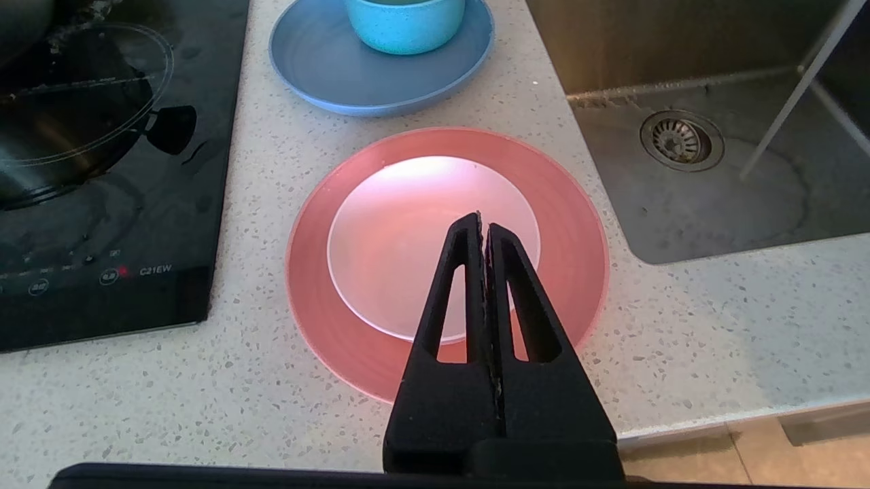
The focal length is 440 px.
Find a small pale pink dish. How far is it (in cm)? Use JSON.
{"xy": [397, 214], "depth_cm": 26.0}
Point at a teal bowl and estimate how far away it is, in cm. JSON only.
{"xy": [406, 28], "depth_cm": 34.9}
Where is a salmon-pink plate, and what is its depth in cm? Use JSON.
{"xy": [363, 354], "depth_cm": 23.4}
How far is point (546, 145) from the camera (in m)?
0.331
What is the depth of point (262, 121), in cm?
36.0
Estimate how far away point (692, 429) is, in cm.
23.5
